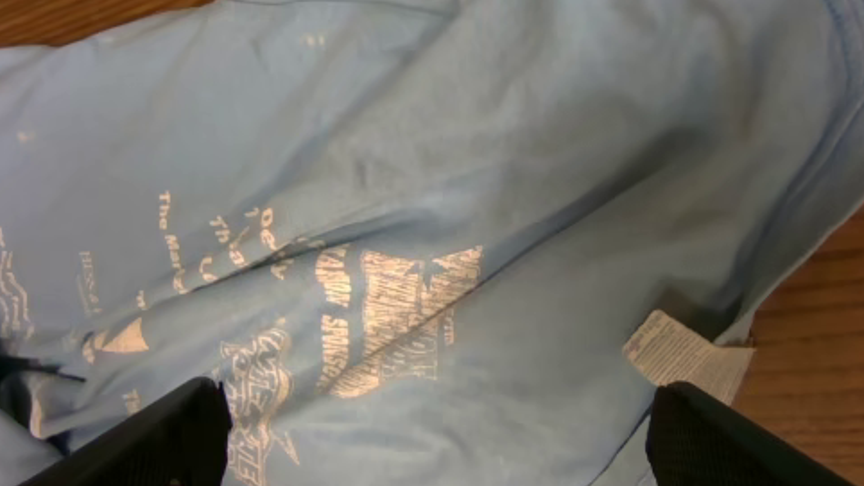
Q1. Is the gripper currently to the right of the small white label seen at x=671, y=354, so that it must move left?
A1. nope

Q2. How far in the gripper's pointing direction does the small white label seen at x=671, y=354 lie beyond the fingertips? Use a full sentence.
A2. Measured along the approach axis, the fingertips are short of the small white label seen at x=671, y=354 by 3.8in.

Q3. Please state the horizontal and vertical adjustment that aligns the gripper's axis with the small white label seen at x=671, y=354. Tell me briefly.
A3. Move the gripper 3.3in to the right and 2.7in down.

